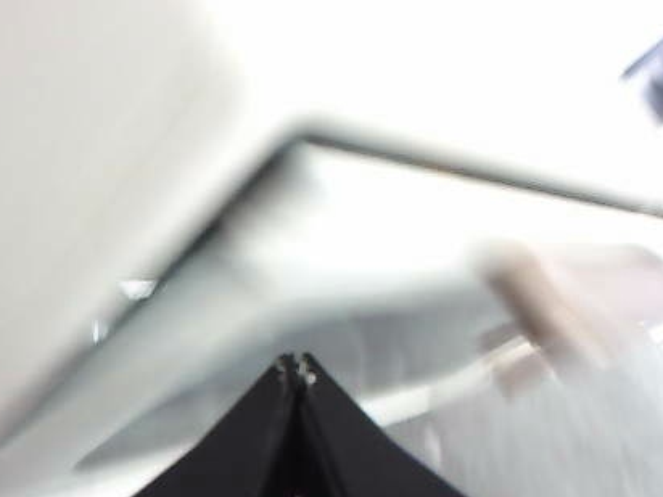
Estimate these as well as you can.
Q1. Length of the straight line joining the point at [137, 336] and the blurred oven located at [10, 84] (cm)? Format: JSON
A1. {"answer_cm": 5.3}

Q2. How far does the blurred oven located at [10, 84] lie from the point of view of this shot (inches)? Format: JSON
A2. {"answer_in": 5.3}

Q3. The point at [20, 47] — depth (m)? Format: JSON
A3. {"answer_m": 0.132}

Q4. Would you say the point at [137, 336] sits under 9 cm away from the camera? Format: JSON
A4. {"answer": false}

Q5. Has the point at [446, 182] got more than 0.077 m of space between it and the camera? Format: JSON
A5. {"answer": true}

